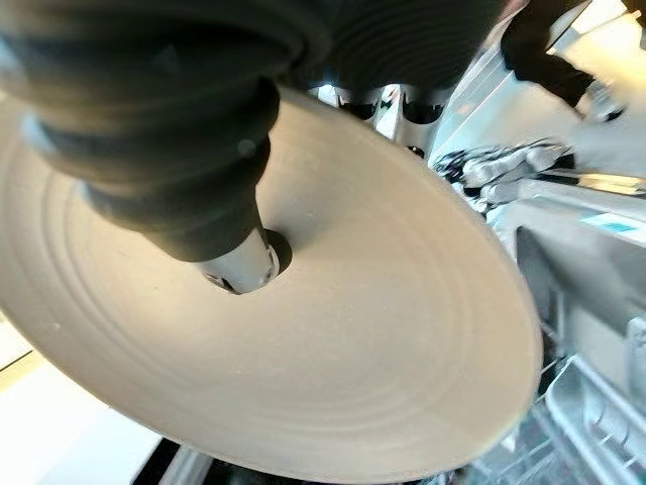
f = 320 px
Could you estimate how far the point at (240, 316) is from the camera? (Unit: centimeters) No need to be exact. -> about 15 cm
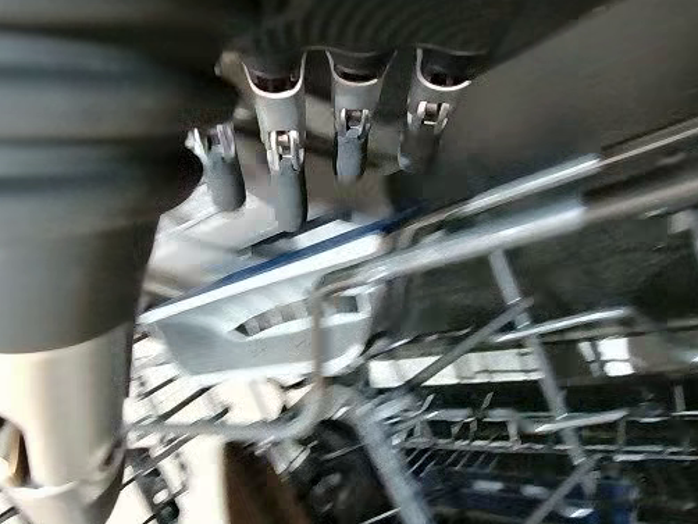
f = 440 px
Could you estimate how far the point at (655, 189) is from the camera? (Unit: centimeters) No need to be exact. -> about 11 cm
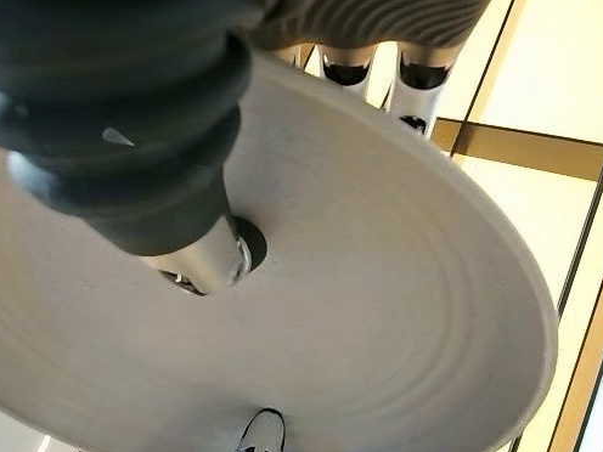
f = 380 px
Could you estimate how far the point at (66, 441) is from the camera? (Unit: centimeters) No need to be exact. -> about 17 cm
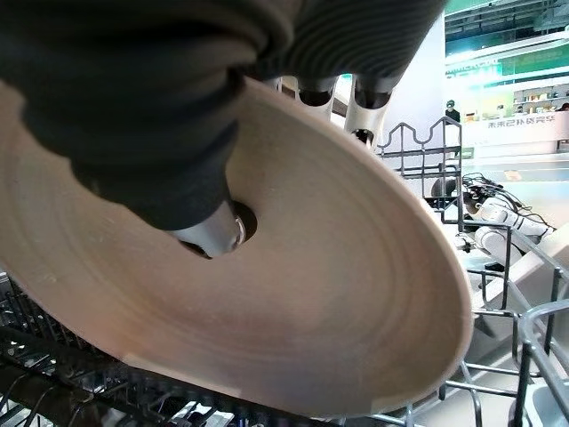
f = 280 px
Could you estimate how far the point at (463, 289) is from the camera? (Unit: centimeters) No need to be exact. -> about 9 cm
